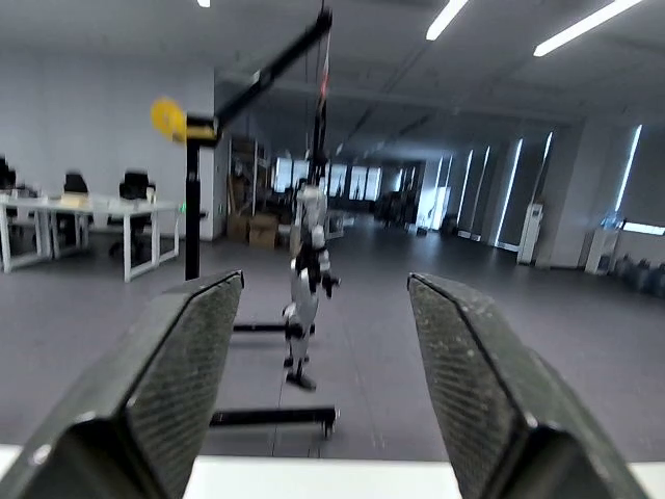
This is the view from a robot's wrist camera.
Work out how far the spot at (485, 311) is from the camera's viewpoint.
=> Looks like 68 millimeters.
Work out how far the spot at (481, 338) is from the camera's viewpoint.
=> Looks like 61 millimeters.
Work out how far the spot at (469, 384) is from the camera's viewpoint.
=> Looks like 62 millimeters.
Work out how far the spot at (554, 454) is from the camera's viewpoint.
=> Looks like 46 millimeters.
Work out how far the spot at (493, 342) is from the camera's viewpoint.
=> Looks like 60 millimeters.
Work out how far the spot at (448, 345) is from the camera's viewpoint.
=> Looks like 71 millimeters.
